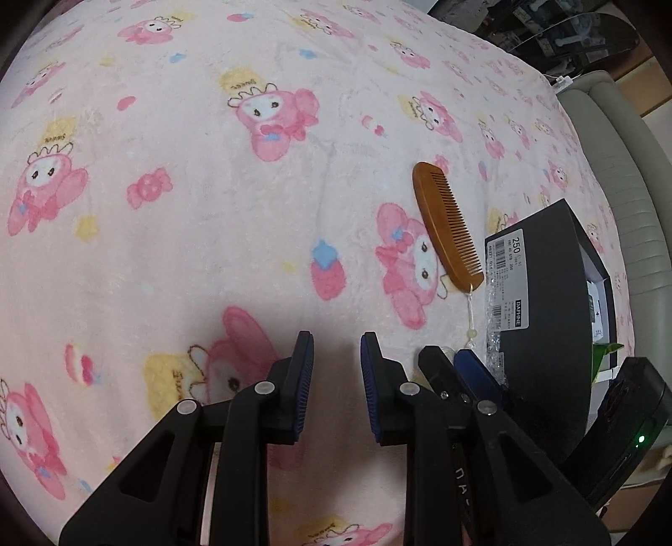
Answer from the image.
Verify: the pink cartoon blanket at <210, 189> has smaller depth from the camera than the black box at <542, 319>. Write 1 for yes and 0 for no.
1
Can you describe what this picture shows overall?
A black two-fingered gripper reaches over a pale pink cloth printed with cartoon characters, strawberries and sweets. A few items lie towards the right, and a greenish-grey padded seat is visible beyond the cloth's edge.
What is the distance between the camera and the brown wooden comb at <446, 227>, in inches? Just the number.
7.8
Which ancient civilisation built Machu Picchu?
The Inca
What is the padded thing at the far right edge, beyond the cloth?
A chair or seat
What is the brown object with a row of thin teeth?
A comb
